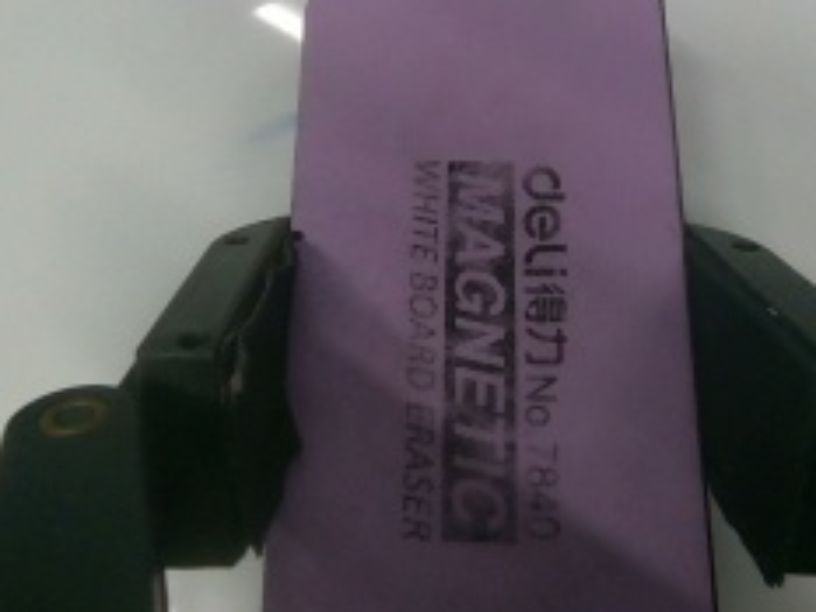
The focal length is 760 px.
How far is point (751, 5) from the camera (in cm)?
13.4
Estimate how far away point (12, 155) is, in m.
0.140
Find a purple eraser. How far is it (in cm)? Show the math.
Pixel: (485, 533)
Opposite edges: (295, 307), (684, 307)
Apparent span = 684 - 295 = 389 px
Actual span ≈ 4.3 cm
Depth = focal length × actual span / apparent span = 760 × 4.3 / 389 = 8.4 cm
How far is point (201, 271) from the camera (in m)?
0.083
